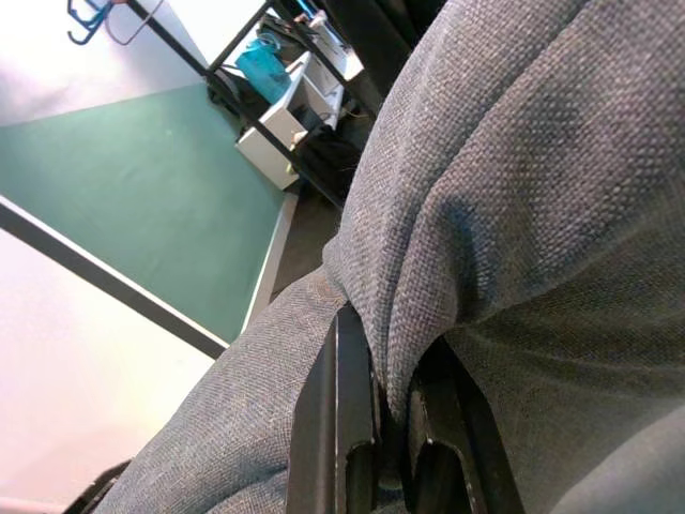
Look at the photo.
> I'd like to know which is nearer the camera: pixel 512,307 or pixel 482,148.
pixel 482,148
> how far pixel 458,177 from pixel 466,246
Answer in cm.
1.1
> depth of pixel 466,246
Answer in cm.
6.6
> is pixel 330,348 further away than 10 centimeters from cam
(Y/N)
N
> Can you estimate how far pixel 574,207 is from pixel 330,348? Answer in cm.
4.5
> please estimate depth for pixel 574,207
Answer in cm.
6.2
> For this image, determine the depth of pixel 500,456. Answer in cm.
6.5
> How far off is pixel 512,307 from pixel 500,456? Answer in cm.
3.2
